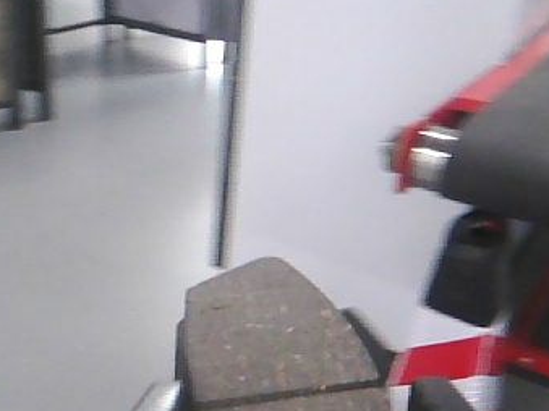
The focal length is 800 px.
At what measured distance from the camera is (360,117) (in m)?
1.59

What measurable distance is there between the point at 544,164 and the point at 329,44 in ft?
2.25

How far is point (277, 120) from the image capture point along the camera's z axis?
1.69m

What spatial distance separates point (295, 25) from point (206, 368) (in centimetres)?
153.7

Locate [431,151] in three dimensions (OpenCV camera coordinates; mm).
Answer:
(202, -70, 1022)

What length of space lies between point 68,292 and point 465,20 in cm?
122.9

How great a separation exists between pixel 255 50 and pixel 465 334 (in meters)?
0.80

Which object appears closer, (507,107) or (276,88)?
(507,107)

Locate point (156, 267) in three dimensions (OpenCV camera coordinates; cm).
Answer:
(-33.0, 17.5, 223.4)

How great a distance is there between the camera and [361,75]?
1.56 metres

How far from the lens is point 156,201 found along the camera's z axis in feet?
8.58

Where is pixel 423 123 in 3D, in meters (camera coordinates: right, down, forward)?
(0.195, -0.107, 1.040)

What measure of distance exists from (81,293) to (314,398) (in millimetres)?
2063

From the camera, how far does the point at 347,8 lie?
1534 mm

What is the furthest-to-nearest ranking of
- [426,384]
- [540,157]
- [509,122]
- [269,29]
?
[269,29], [509,122], [540,157], [426,384]

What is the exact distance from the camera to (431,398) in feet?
0.34

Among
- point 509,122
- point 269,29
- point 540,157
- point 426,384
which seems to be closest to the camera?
point 426,384

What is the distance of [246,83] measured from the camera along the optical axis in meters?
1.70

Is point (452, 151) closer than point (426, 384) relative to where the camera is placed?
No

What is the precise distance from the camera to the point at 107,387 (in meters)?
1.75

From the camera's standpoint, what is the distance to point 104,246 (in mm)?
2321

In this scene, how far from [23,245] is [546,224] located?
1703 millimetres
